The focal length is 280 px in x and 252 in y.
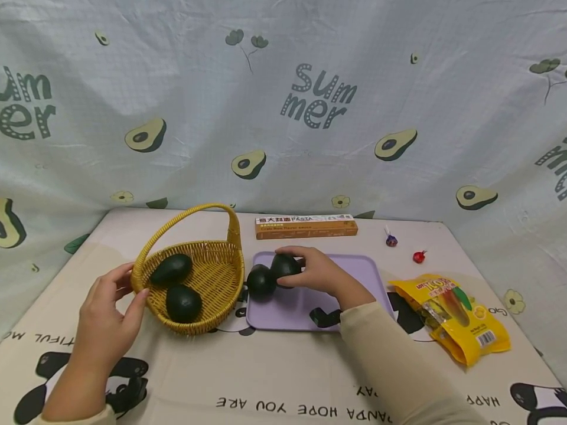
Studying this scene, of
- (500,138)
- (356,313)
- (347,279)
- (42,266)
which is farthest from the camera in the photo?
(500,138)

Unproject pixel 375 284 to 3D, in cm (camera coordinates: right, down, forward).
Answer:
(20.9, 18.1, 65.1)

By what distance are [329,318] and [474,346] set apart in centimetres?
27.0

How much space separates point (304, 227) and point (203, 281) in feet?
0.981

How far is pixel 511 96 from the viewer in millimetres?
585

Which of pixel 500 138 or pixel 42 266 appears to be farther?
pixel 500 138

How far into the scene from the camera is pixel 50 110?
0.483m

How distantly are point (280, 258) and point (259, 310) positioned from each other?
0.406 feet

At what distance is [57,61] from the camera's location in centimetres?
44.7

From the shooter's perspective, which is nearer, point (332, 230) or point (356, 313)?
point (356, 313)

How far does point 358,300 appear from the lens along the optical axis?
48.9cm

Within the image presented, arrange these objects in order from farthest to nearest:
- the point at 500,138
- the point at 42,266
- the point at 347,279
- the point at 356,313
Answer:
1. the point at 500,138
2. the point at 42,266
3. the point at 347,279
4. the point at 356,313

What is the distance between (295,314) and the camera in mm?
572

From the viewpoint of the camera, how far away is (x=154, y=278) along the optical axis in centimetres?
57.9

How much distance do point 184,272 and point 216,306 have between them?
0.105 meters

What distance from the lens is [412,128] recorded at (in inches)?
26.80

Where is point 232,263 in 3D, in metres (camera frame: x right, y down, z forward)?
(-0.121, 0.133, 0.665)

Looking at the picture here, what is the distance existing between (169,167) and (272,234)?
31.7cm

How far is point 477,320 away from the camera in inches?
21.49

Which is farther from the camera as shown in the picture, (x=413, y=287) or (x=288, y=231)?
(x=288, y=231)

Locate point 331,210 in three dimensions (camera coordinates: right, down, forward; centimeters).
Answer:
(14.3, -0.5, 85.2)

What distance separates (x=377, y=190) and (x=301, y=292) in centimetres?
39.5

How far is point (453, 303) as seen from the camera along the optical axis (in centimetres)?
57.0
